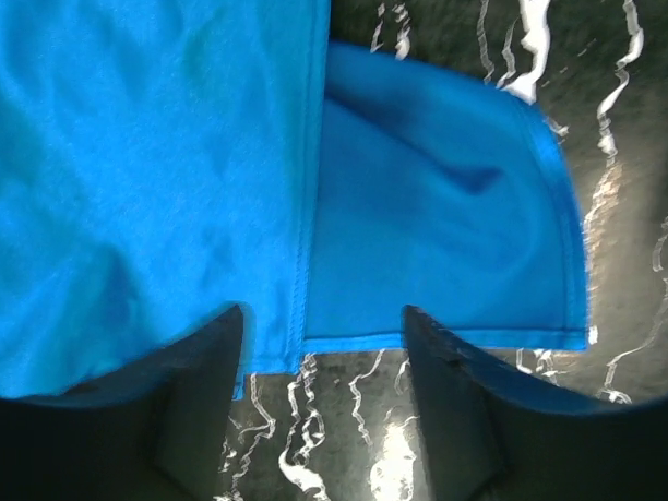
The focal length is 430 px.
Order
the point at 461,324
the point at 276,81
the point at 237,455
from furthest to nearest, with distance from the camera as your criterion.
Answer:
1. the point at 237,455
2. the point at 461,324
3. the point at 276,81

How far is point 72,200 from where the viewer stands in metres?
0.17

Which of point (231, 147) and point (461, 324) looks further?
point (461, 324)

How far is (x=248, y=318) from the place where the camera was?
0.21 m

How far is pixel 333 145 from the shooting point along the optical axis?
168 millimetres

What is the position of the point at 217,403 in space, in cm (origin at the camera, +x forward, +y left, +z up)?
(10.6, 2.9, -3.9)

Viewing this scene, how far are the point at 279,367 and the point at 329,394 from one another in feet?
0.11

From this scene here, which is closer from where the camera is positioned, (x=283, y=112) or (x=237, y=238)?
(x=283, y=112)

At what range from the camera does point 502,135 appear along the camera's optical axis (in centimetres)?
16.2

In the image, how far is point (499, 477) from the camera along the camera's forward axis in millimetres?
63

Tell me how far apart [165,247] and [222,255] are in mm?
26

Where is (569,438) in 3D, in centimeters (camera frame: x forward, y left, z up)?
(4.8, -2.7, -2.1)

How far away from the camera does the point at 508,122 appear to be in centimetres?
15.9

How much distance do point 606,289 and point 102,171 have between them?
232 mm

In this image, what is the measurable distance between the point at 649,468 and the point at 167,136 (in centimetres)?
17.2

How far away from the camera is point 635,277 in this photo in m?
0.20

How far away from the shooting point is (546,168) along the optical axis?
0.16 metres

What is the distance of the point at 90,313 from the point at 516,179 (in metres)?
0.20

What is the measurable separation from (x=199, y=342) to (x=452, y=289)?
13.5 centimetres

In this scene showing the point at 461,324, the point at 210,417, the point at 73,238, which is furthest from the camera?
the point at 461,324

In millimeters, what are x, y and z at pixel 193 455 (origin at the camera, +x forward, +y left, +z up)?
(88, 29, -43)

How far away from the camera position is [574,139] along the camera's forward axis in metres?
0.18

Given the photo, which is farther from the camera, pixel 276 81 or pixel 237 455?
pixel 237 455
